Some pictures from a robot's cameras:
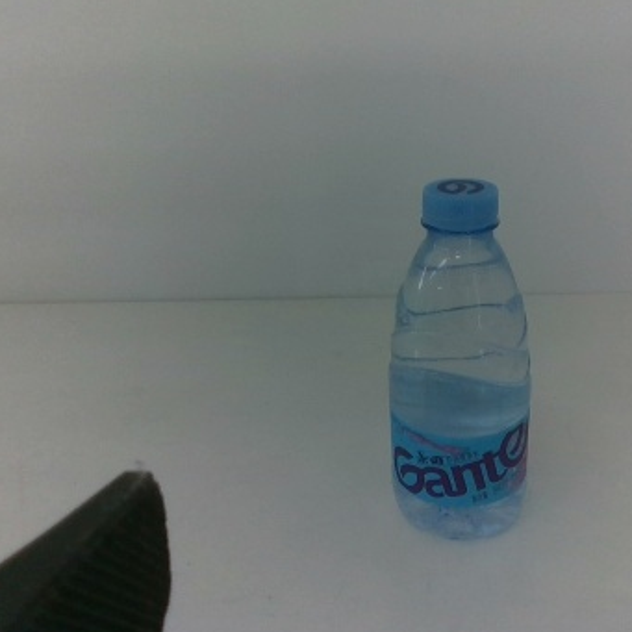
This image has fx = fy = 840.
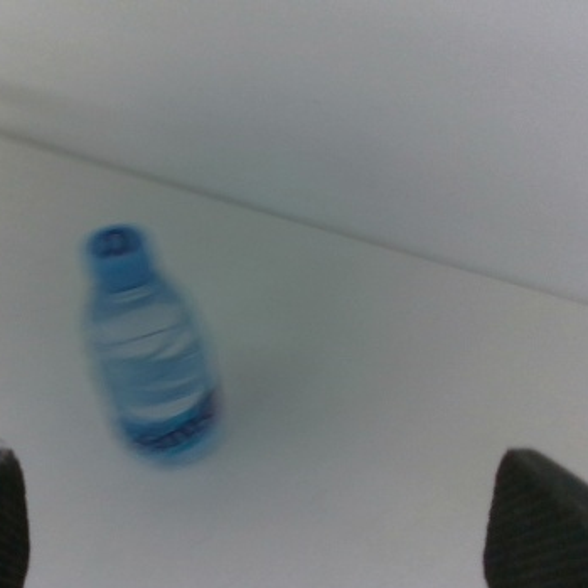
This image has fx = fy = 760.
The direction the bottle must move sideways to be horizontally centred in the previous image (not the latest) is left.
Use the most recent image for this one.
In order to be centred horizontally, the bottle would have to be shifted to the right.
